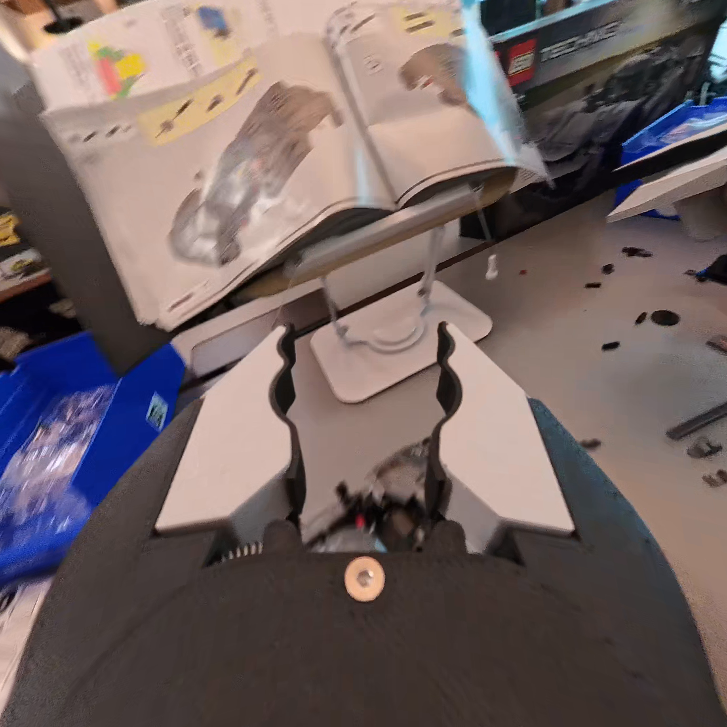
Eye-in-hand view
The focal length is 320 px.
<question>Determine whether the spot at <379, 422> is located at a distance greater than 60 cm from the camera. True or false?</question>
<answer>false</answer>
